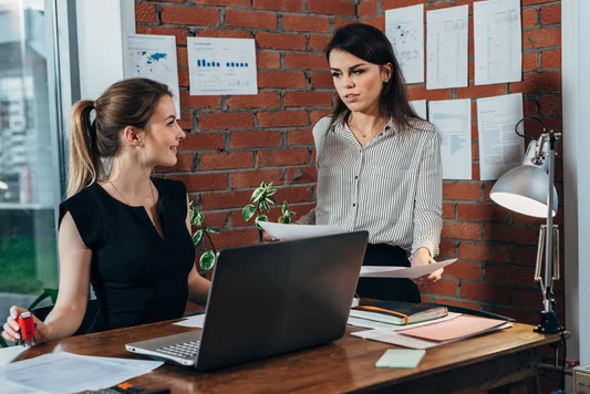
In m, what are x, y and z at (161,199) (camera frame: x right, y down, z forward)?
(-0.41, 0.01, 2.45)

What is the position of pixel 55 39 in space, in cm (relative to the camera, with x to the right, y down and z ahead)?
(-93, -61, 313)

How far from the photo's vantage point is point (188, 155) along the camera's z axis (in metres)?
3.21

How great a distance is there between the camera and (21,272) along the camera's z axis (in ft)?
10.2

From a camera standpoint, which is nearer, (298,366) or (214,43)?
(298,366)

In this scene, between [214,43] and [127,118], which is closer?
[127,118]

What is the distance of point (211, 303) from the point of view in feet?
5.03

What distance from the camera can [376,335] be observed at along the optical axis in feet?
6.26

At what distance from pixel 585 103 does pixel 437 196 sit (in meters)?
0.61

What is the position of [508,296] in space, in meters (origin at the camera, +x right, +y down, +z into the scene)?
(0.83, 0.38, 3.08)

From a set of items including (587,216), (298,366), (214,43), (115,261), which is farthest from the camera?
(214,43)

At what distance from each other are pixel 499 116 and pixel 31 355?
197 cm

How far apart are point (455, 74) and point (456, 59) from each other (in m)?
0.06

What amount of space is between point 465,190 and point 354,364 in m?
1.70

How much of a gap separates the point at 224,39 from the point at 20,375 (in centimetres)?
200

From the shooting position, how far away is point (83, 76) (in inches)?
123

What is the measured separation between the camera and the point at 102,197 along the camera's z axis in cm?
235

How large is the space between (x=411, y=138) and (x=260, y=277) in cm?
136

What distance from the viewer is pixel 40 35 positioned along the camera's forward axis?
3.11 meters

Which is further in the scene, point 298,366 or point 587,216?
point 587,216

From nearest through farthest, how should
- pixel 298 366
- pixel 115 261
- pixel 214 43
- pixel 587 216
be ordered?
pixel 298 366, pixel 115 261, pixel 587 216, pixel 214 43

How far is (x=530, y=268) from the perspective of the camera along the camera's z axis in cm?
299

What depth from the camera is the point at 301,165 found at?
3572 mm
